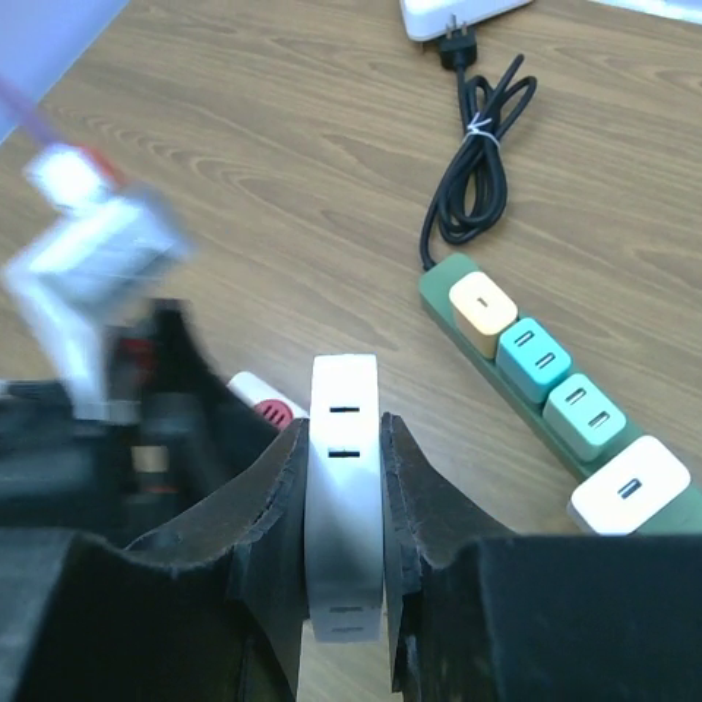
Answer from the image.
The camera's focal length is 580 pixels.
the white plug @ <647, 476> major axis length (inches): 2
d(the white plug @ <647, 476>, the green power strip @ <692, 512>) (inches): 3
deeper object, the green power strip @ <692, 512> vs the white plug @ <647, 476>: green power strip
